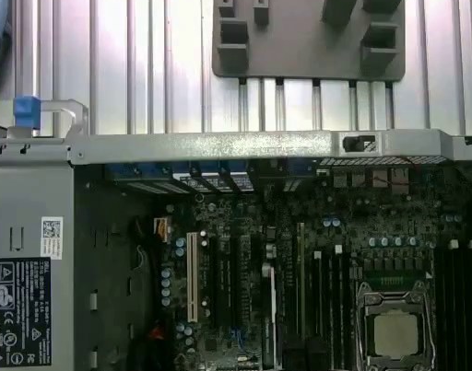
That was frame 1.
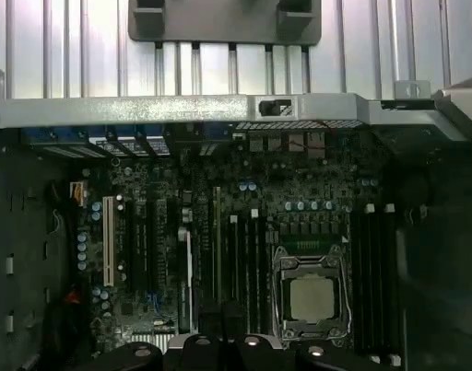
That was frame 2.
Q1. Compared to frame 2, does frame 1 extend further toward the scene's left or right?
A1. left

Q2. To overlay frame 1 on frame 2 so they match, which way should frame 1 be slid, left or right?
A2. left

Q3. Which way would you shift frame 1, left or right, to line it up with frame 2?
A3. left

